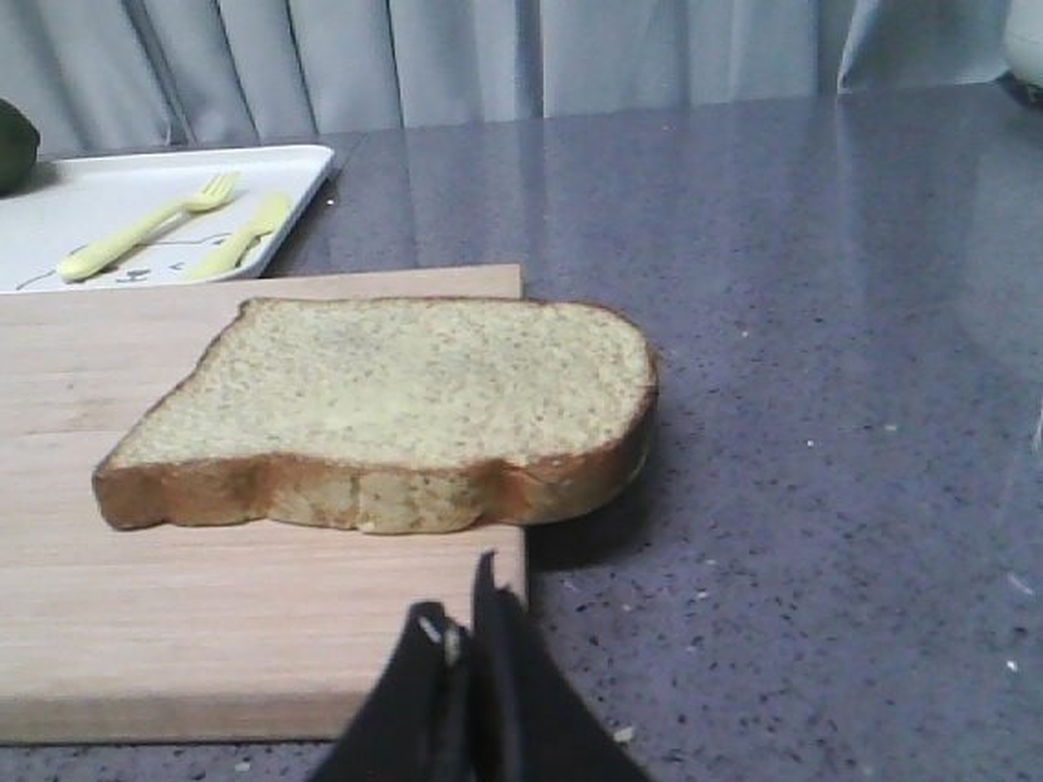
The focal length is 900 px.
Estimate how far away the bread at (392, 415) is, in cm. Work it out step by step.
Actual span ~ 14.0 cm
Opposite edges: (145, 415), (650, 415)
Span in the image = 650 - 145 = 505 px
Distance from the camera = focal length * actual span / span in the image = 900 * 14.0 / 505 = 25.0 cm
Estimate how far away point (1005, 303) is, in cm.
35.3
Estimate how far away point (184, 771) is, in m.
0.189
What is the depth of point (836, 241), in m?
0.427
